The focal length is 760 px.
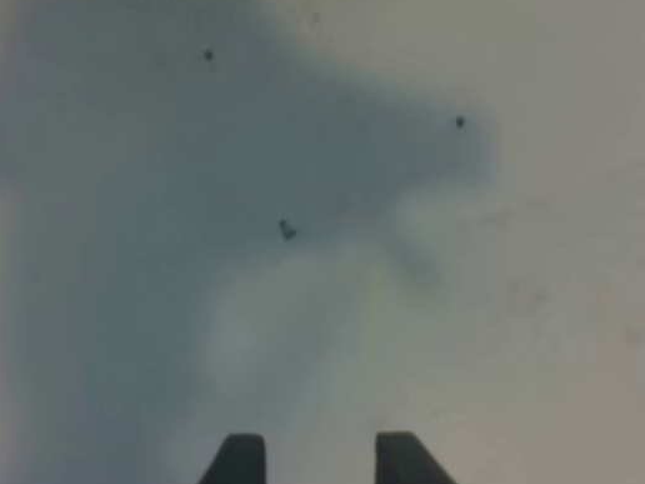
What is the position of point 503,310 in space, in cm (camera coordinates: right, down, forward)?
(6.4, 2.4, 27.0)

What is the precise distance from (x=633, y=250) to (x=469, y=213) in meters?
0.057

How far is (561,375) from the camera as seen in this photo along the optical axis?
0.270 metres

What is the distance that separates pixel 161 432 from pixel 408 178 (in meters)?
0.129

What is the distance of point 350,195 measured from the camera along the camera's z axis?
0.882 feet

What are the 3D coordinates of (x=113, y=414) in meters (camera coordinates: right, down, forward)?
(-0.078, 0.064, 0.279)

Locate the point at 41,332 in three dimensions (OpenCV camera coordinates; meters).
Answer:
(-0.104, 0.033, 0.278)

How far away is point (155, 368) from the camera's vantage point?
0.908 feet

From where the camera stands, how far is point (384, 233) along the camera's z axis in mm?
269

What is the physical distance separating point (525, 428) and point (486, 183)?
8.9 cm

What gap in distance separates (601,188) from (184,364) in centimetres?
16.0

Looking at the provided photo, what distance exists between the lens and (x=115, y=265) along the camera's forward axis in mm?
275

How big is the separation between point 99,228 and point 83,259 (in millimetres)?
13

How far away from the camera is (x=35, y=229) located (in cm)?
27.5

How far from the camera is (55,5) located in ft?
0.881

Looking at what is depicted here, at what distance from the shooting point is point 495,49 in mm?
263

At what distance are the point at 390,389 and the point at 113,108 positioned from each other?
0.464ft

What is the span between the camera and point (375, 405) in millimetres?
274
